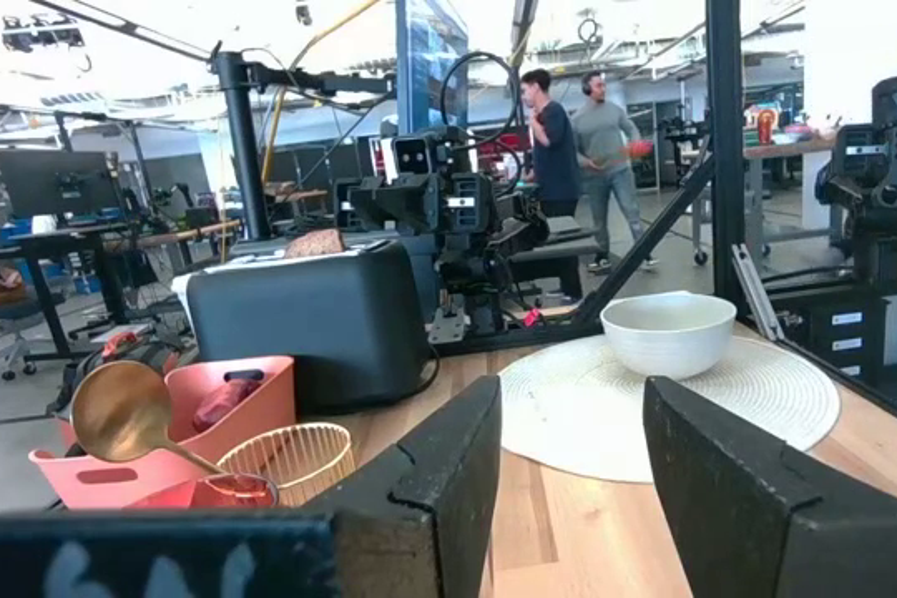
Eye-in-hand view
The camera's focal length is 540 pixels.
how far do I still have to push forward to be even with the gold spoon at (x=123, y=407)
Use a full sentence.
The approach-axis offset between the TCP and the gold spoon at (x=123, y=407) is 0.143 meters.
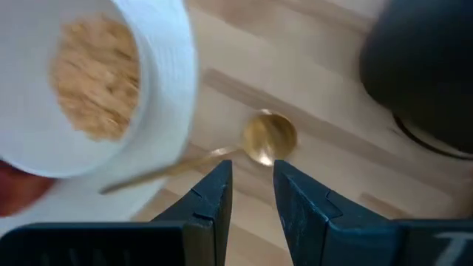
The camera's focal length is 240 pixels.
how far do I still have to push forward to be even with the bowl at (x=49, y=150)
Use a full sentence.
The approach-axis offset between the TCP and the bowl at (x=49, y=150) is 0.085 meters.
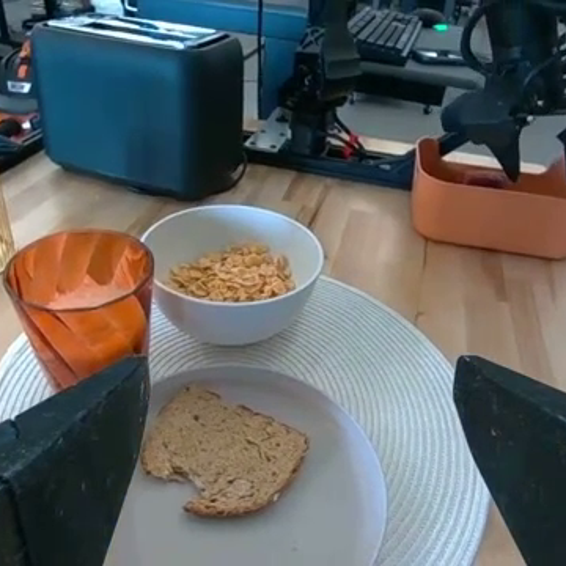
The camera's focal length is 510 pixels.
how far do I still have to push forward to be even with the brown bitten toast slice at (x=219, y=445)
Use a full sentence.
The approach-axis offset between the TCP and the brown bitten toast slice at (x=219, y=445) is 0.179 meters.
